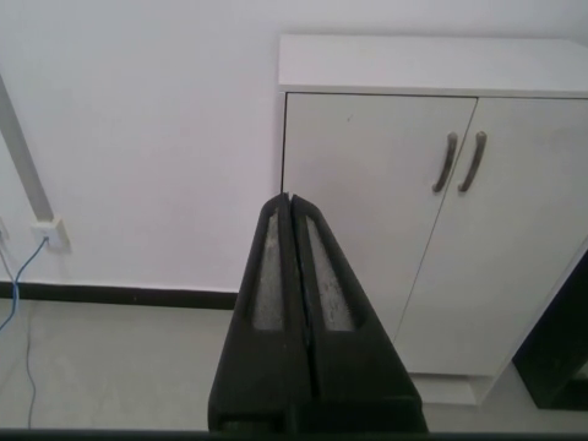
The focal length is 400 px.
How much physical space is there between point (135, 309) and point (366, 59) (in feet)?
3.437

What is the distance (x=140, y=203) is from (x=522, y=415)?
1.204 metres

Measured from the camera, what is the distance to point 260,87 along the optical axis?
0.890 m

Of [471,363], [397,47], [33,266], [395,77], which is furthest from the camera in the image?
[33,266]

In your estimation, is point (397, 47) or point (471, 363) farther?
point (471, 363)

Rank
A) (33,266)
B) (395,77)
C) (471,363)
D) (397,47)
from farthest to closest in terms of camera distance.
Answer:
(33,266) → (471,363) → (397,47) → (395,77)

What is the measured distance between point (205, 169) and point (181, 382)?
614mm

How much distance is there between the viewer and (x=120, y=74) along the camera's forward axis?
2.804 feet

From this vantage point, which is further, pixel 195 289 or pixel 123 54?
pixel 195 289

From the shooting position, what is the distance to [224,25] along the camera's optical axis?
2.660ft

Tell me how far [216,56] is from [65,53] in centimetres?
32.6

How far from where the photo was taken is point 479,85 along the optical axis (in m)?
0.602

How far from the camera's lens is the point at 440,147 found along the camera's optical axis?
2.125 feet

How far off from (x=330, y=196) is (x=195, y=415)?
74.8cm

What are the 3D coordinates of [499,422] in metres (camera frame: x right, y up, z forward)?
(0.555, -0.550, 1.130)

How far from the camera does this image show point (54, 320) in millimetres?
1225

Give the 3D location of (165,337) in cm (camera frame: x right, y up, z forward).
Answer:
(-40.3, -36.7, 121.9)

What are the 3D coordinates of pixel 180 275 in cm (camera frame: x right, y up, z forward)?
(-36.2, -17.3, 124.1)

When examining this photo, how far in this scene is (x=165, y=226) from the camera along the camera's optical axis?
1117 millimetres

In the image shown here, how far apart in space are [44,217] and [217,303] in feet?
1.910

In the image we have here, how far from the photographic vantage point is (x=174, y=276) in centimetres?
124.4

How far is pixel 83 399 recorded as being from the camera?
1.052 m
